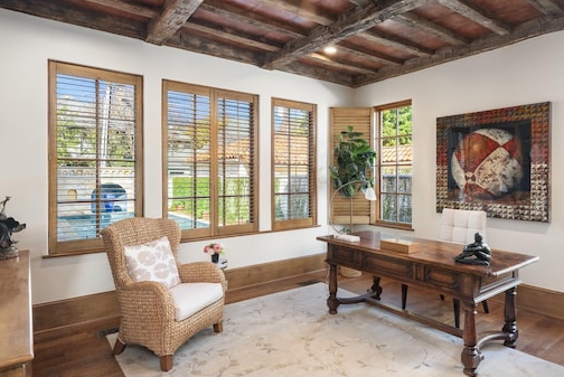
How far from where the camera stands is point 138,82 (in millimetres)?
3748

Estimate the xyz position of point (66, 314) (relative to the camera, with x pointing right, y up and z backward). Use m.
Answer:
(-1.97, -1.16, -3.33)

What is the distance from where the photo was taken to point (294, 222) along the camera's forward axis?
4939 millimetres

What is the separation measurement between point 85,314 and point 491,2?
15.5 ft

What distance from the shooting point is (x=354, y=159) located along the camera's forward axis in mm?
4827

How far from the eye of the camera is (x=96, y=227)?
3.51 m

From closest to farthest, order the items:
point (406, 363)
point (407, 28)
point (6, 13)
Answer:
point (406, 363) < point (6, 13) < point (407, 28)

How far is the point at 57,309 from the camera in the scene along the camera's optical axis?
3297 mm

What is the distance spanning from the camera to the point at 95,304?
11.4ft

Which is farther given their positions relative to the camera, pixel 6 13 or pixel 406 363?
pixel 6 13

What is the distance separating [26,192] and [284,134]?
289cm

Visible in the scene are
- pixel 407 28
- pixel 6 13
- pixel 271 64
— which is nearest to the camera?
pixel 6 13

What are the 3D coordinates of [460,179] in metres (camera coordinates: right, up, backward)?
(2.11, 0.11, -4.06)

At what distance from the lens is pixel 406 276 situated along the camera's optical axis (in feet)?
9.09

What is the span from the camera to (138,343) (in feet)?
8.87

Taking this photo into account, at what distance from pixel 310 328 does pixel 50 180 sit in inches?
106

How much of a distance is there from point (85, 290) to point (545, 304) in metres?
4.50

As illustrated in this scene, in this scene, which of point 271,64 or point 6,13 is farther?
point 271,64

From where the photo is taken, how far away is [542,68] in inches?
135

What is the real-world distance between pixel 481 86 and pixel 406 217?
188 cm

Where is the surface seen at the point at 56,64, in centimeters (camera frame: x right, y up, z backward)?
(-201, 111, -333)

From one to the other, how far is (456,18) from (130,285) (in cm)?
381

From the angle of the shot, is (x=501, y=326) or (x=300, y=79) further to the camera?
(x=300, y=79)
